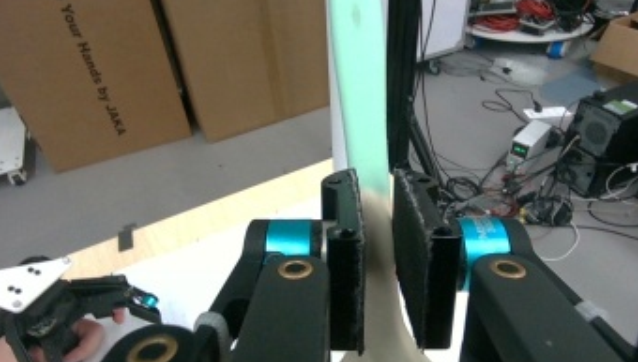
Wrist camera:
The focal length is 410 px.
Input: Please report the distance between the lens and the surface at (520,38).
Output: That's 244.7 centimeters.
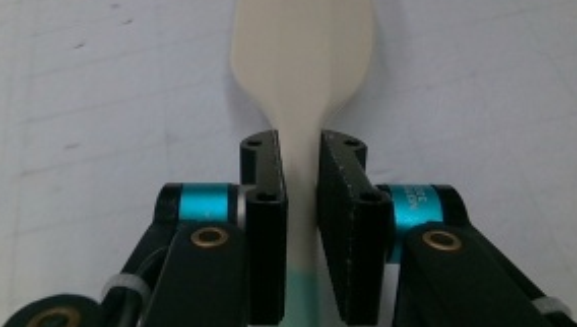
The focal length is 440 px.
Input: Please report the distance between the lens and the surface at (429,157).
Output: That's 12.8 centimeters.
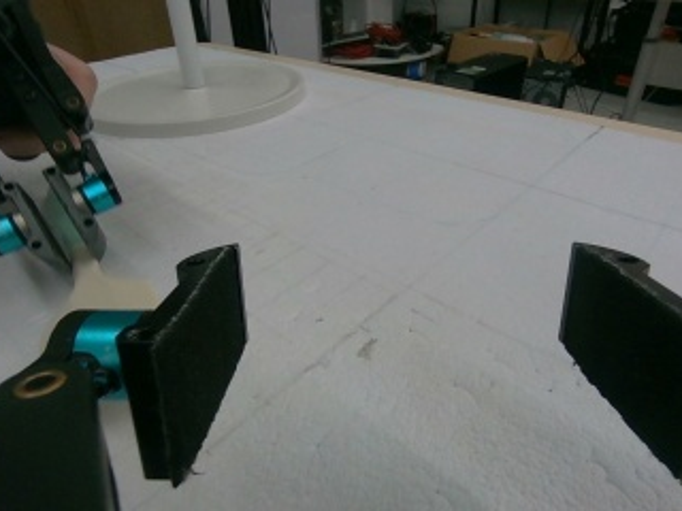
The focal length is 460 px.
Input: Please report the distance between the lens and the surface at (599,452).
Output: That's 13.5 centimeters.
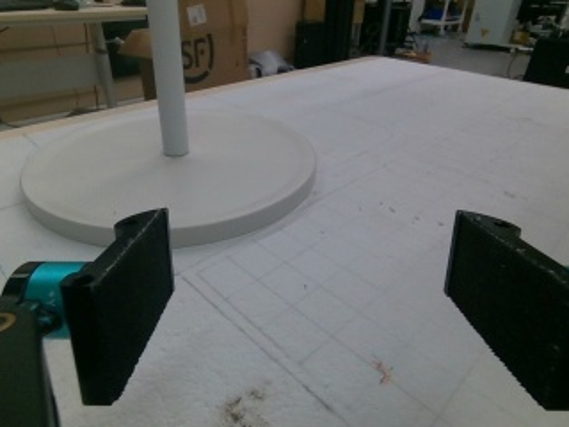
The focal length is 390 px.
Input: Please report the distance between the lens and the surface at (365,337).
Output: That's 16.5 centimeters.
